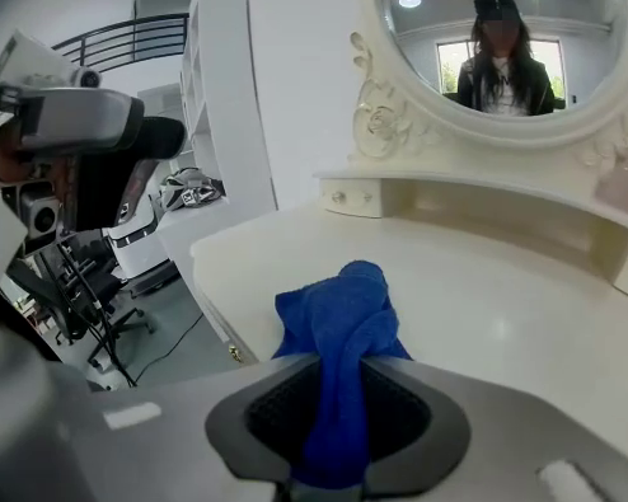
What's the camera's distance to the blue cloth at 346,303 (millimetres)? 114mm
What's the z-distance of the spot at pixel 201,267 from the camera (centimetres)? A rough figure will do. 30cm
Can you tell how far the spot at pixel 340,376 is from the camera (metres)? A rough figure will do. 0.09m
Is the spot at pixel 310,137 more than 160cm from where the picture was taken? nope
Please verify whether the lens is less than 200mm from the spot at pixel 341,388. yep
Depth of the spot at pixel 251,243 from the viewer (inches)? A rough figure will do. 14in
